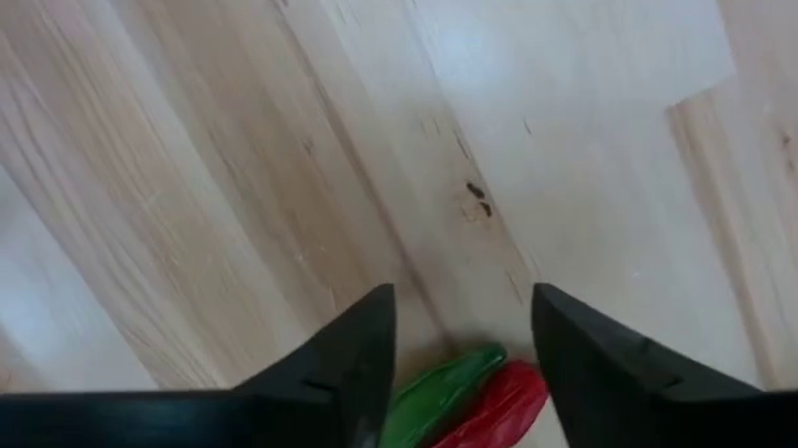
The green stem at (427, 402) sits 29 millimeters from the gripper's fingertips.
